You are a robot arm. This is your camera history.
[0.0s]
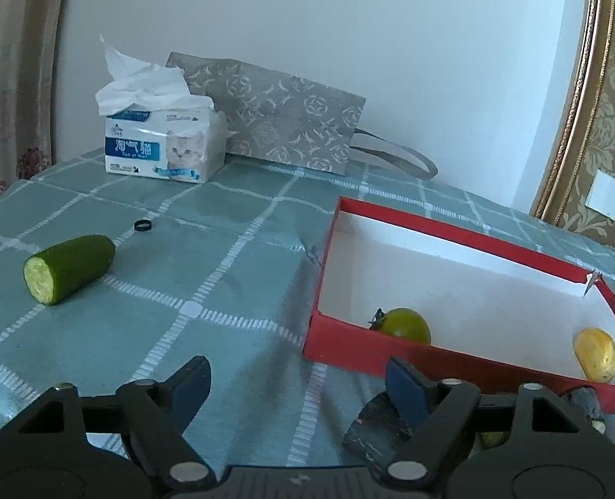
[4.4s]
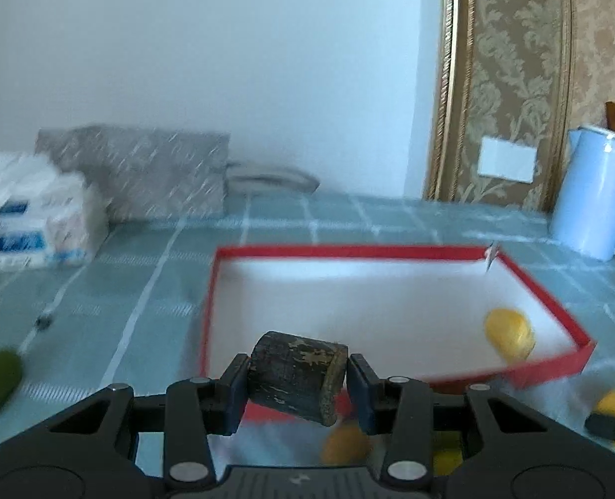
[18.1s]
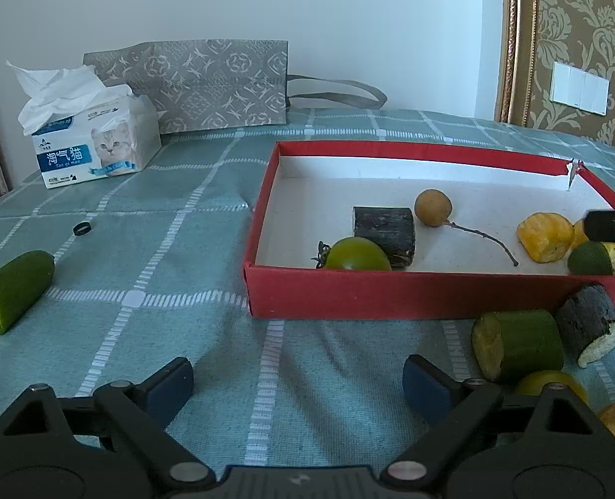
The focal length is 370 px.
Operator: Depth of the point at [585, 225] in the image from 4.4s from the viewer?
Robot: That's 54.0 centimetres.
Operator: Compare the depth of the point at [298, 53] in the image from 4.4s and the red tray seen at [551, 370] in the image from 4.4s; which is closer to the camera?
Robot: The red tray seen at [551, 370] in the image from 4.4s is in front.
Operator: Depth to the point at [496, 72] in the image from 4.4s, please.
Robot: Roughly 70.4 centimetres.
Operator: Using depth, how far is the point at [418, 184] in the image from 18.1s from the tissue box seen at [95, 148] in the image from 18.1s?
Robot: It's about 33.4 centimetres.
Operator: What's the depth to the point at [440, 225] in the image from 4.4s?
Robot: I'd say 58.8 centimetres.
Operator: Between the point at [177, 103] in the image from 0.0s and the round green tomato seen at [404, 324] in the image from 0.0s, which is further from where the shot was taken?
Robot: The point at [177, 103] in the image from 0.0s is the more distant one.
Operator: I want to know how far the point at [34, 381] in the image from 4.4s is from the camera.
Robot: The depth is 20.7 centimetres.
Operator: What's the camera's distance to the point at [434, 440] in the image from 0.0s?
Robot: The point at [434, 440] in the image from 0.0s sits about 6.8 centimetres away.
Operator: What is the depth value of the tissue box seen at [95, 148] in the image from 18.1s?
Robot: Estimated at 34.6 centimetres.
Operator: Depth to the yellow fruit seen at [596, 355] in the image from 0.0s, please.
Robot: Its depth is about 23.0 centimetres.
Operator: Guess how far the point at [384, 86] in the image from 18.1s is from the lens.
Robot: Looks like 74.0 centimetres.
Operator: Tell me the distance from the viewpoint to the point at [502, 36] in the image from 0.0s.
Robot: It's about 64.0 centimetres away.
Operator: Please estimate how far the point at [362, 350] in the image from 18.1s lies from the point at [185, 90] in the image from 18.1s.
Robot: Roughly 42.6 centimetres.
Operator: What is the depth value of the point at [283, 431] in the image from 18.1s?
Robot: It's about 13.5 centimetres away.
